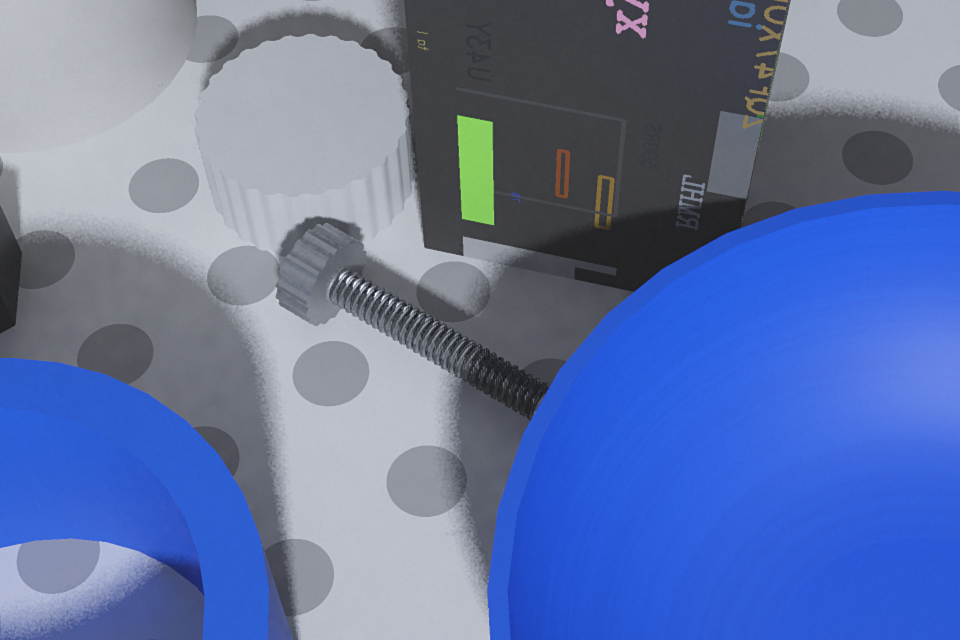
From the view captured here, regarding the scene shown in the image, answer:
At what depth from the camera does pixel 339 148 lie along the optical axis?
0.303m

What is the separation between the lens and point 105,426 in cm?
23.6

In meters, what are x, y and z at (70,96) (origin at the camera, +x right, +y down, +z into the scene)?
(-0.088, -0.048, 0.321)

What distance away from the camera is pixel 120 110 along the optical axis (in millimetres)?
332

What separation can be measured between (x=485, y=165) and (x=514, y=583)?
91mm

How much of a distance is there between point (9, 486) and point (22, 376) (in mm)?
28

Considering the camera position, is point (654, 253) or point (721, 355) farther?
point (654, 253)

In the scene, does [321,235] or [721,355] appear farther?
[321,235]

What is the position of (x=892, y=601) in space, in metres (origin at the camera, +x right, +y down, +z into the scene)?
(0.073, 0.050, 0.264)

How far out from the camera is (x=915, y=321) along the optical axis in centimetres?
27.4

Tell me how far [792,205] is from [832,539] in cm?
8.0

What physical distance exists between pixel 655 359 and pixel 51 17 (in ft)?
0.466

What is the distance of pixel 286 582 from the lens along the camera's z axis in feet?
0.895

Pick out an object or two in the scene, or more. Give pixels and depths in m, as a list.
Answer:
- bolt [340,285]: 0.294 m

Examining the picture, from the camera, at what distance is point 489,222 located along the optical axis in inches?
11.80

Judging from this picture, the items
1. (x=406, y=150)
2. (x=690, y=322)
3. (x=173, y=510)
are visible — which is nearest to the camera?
(x=173, y=510)

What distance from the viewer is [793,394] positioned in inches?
10.81

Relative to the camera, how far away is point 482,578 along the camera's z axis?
0.894 feet
